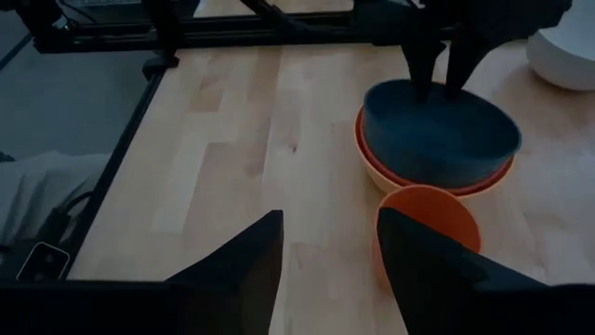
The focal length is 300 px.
Operator: Looking at this photo, what's the depth of point (350,32) in inches? Answer in JSON.
Robot: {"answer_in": 20.6}
Operator: What is the range offset of point (6,223) behind point (337,290) in inches? Answer in JSON.
Robot: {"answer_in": 11.3}
Operator: Checking: how far is point (231,29) from my camera right now in inches? Answer in JSON.
Robot: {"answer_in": 22.1}
Operator: Is the separation between point (55,227) and the camera under 8 inches? Answer in JSON.
Robot: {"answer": false}
